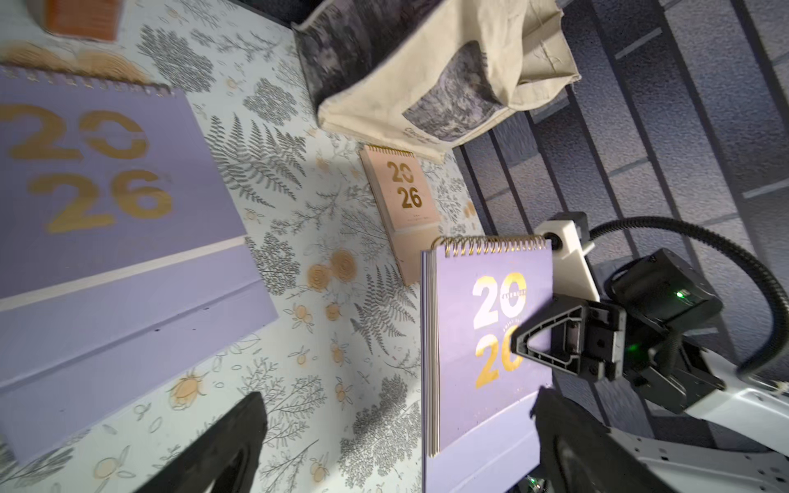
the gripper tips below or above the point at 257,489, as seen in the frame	above
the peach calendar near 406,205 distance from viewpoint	47 cm
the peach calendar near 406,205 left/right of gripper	right
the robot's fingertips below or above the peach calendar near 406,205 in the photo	below
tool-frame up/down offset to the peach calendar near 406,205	down: 7 cm
